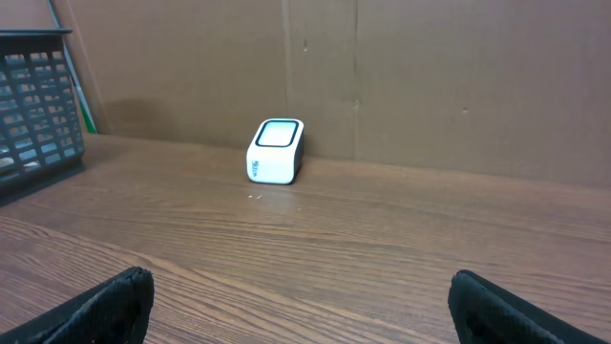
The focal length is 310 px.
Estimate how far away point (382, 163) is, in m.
0.631
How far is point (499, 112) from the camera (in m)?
0.516
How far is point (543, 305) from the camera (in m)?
0.304
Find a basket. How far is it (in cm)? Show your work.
Pixel: (41, 137)
Opposite edges: (42, 30), (42, 176)
Apparent size = 176 - 30 = 146 px
True size: about 26.5 cm
Distance from the camera = focal length * true size / apparent size = 310 * 26.5 / 146 = 56.3 cm
